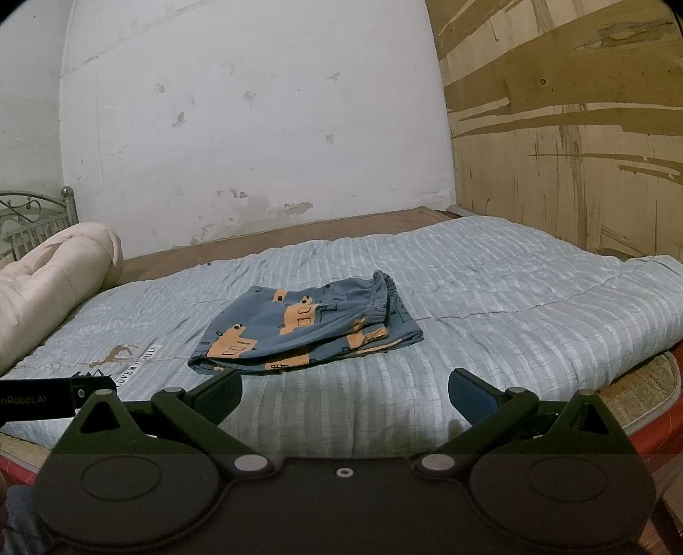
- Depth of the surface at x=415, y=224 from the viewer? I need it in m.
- 1.13 m
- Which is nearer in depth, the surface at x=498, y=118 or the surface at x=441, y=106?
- the surface at x=498, y=118
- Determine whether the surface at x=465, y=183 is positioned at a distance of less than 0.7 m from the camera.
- nope
